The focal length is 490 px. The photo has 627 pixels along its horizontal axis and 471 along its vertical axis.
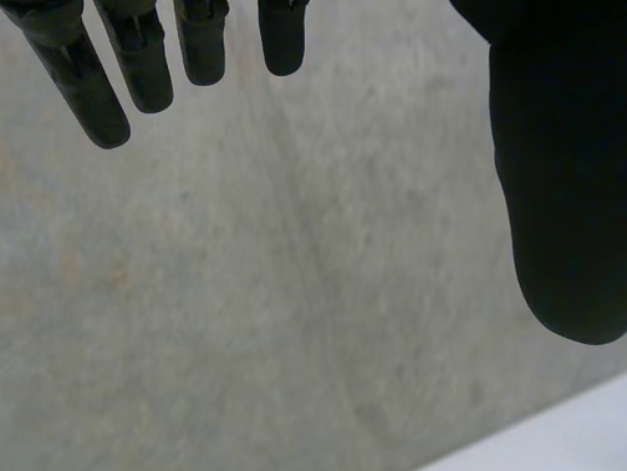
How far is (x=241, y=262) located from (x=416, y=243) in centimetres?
27.5

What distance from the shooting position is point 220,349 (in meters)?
0.669

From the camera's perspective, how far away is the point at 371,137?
76.7 centimetres

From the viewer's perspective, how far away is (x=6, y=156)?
0.621 m

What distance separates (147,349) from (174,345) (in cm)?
3.6

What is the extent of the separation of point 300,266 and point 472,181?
32.3 centimetres

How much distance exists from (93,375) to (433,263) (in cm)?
51.9

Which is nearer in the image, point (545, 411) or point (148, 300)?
point (148, 300)

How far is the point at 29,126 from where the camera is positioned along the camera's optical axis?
0.632 m

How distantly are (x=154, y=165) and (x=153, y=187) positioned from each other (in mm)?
31

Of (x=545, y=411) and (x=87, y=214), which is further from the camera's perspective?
(x=545, y=411)

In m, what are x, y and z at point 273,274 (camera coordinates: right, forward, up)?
(-0.059, 0.702, -0.057)

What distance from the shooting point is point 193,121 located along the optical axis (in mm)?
693

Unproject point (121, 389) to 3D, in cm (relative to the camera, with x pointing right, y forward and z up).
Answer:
(-25.4, 62.8, -20.3)

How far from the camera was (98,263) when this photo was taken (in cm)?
63.8

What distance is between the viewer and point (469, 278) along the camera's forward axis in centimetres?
79.0

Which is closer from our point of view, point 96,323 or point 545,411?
point 96,323

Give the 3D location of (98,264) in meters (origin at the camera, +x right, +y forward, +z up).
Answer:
(-0.285, 0.638, -0.039)

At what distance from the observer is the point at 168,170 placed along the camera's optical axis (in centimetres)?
67.6

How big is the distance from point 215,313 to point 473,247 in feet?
1.388

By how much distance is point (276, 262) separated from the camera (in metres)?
0.705
